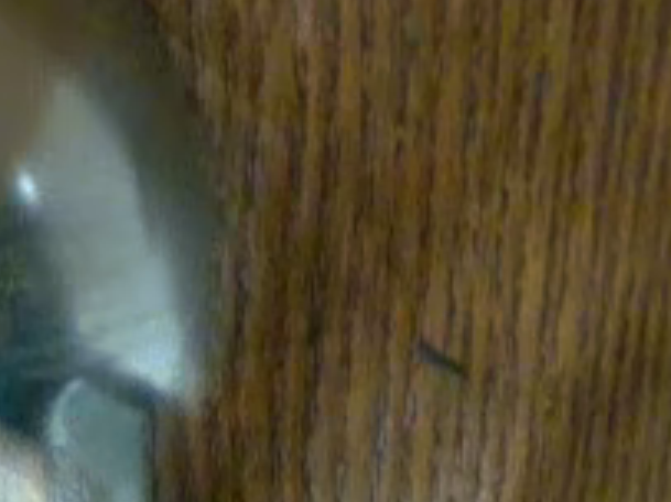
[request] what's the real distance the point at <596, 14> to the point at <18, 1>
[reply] about 4.1 cm
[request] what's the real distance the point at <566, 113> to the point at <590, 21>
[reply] about 0.7 cm
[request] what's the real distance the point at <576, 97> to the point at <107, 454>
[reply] about 4.7 cm
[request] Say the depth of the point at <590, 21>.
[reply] about 8.0 cm
